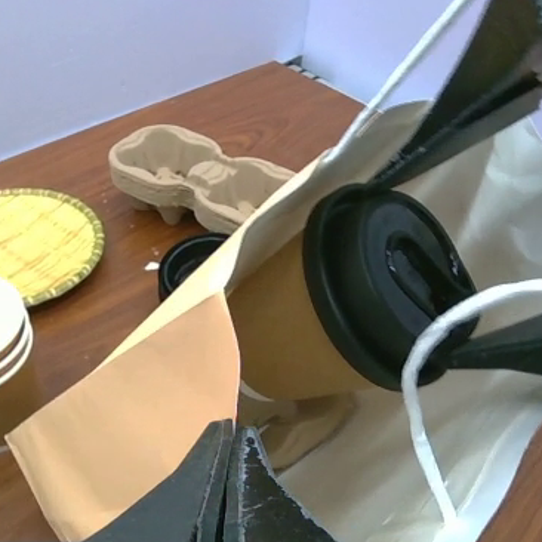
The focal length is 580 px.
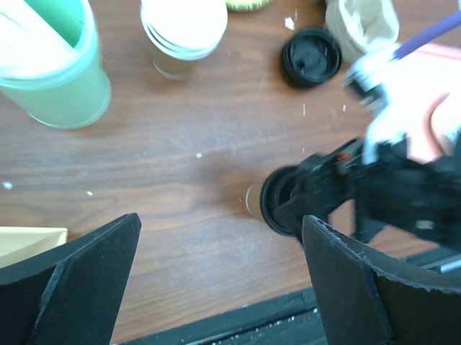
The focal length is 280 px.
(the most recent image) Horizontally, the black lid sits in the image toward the right.
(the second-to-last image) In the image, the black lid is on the right.
